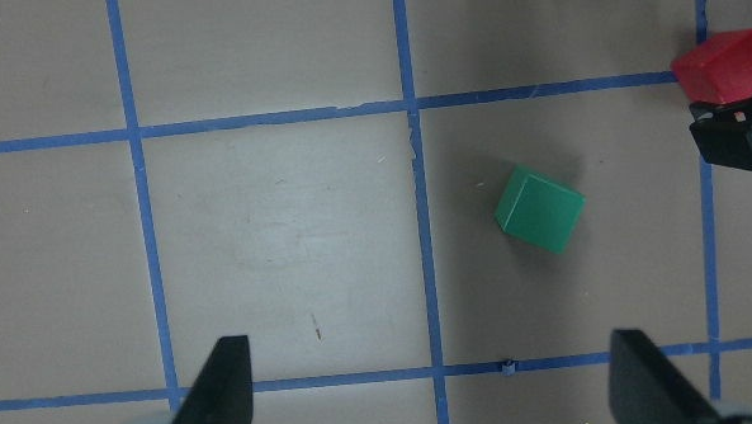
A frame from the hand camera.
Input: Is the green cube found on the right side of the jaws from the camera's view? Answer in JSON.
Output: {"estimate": true}
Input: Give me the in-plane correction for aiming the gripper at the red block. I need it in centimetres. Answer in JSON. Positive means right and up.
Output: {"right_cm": 24.7, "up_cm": 7.7}
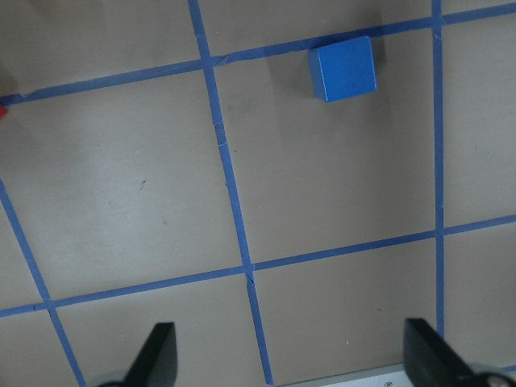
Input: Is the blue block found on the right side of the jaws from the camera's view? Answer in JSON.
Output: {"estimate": true}
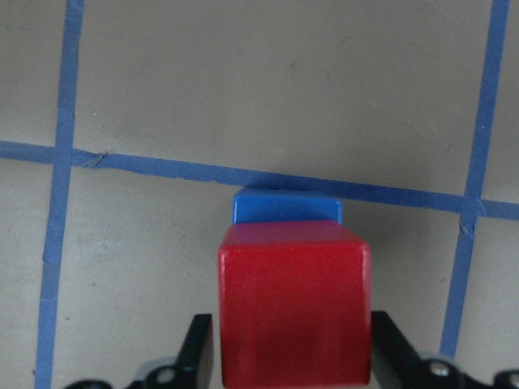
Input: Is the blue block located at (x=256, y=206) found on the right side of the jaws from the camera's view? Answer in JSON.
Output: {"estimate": false}
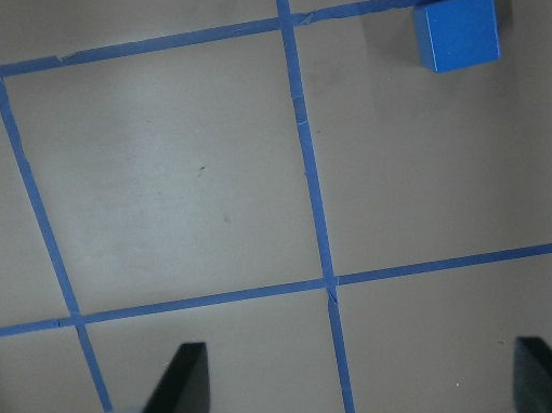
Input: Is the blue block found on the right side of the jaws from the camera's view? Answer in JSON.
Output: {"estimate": true}
